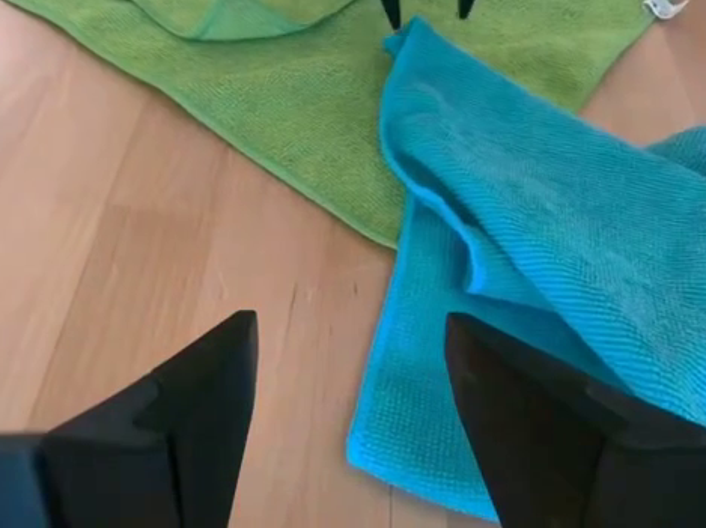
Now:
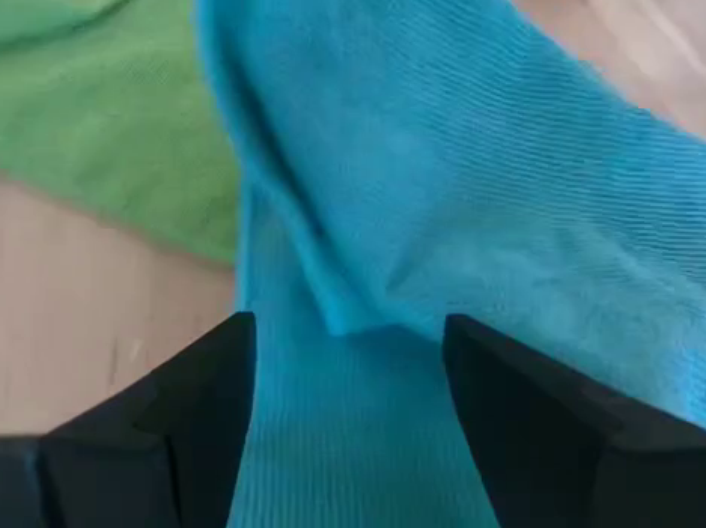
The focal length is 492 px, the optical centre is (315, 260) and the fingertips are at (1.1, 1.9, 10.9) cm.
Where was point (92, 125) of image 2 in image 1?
[294, 122]
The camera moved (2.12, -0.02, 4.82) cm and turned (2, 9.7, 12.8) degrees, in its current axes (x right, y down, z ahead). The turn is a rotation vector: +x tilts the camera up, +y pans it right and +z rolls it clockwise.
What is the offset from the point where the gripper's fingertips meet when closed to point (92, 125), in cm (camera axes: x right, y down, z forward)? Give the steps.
Same point in image 1: (294, 122)
Lens distortion: small
With the camera's turn undone = (294, 122) rotated by (-2, -9.7, -12.8) degrees = (181, 154)
Parallax in x = 181 − 92 = 89 px
Pixels from centre = 181 − 315 = -134 px
Depth = (focal length × move right − pixels from centre × move ahead) ÷ parallax = (492 × 2.12 − (-134) × 4.82) ÷ 89 = (1043.04 − (-645.88)) ÷ 89 = 1688.92 ÷ 89 = 19.0 cm
Right of the camera = (x − centre x) × depth ÷ focal length = (92 − 315) × 19.0 ÷ 492 = -8.6 cm
Down from the camera = (y − centre y) × depth ÷ focal length = (125 − 260) × 19.0 ÷ 492 = -5.2 cm
From the fingertips = (right, down, depth) − fingertips = (-8.6, -5.2, 19.0) − (1.1, 1.9, 10.9) = (-9.7, -7.1, 8.1) cm
Would closing now pinch that exact spot? no
